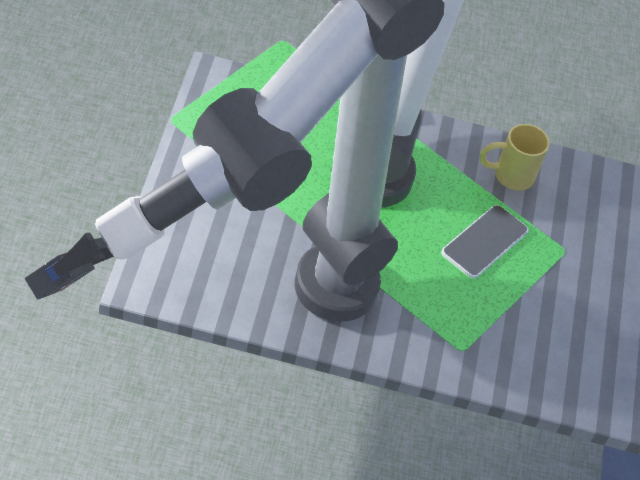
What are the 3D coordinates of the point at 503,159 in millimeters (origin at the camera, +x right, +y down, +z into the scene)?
(289, -127, 2294)

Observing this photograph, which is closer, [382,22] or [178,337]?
[382,22]

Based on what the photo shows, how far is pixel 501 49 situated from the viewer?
3.454 metres

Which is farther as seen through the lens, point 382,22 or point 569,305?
point 569,305

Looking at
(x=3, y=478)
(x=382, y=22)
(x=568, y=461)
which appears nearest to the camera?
(x=382, y=22)

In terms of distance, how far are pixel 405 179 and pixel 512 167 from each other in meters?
0.174

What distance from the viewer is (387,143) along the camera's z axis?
1.831 m

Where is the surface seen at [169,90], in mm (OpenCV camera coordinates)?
(-332, -330, 3215)

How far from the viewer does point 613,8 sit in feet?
11.818

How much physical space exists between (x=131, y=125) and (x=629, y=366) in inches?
54.49

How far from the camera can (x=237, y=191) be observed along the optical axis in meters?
1.591

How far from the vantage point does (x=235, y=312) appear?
2096 millimetres

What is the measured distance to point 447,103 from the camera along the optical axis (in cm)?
332.0

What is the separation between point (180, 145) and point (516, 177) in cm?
52.9

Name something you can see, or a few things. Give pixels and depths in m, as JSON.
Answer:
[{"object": "phone", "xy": [484, 241], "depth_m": 2.232}]

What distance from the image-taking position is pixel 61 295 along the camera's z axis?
2.847 meters

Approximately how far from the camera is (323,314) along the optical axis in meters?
2.098

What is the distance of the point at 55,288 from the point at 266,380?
3.898 feet
